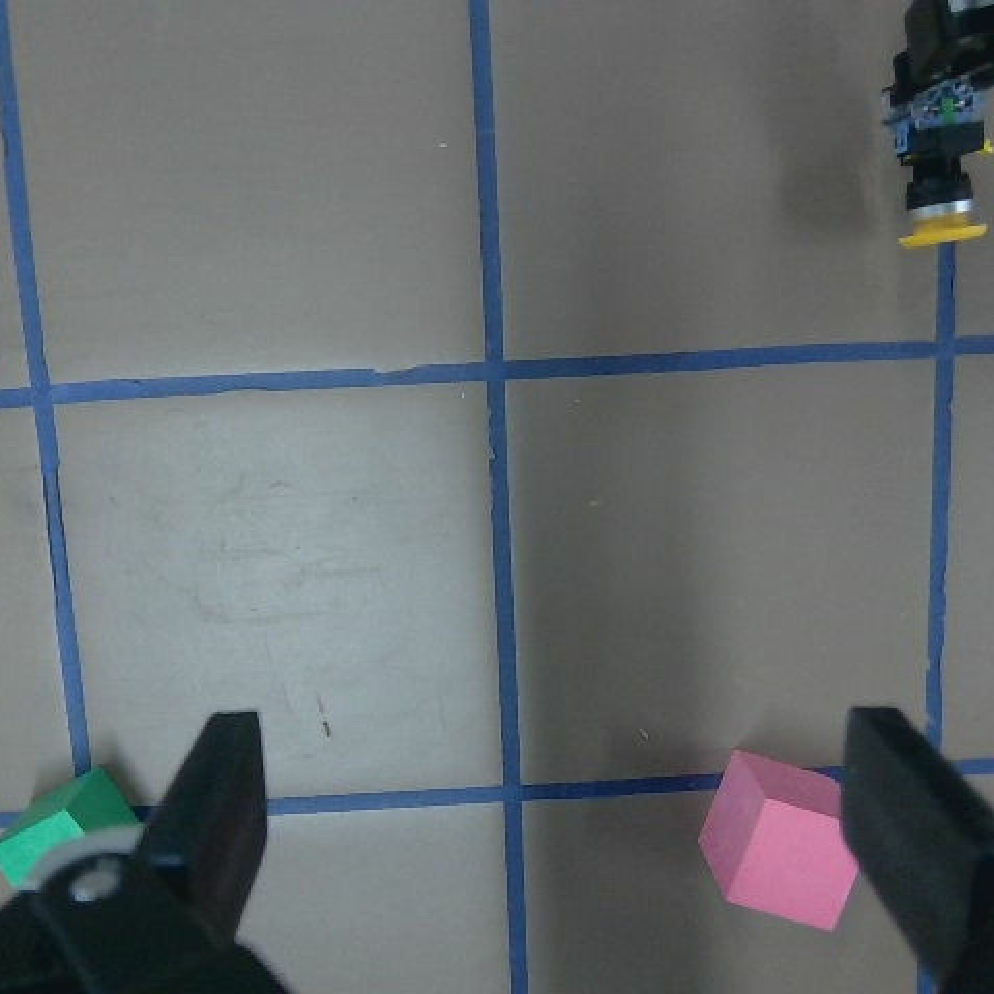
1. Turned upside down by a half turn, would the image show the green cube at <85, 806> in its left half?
no
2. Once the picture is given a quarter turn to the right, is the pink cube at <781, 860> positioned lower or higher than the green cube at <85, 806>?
lower
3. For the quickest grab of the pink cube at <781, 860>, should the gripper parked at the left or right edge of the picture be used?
right
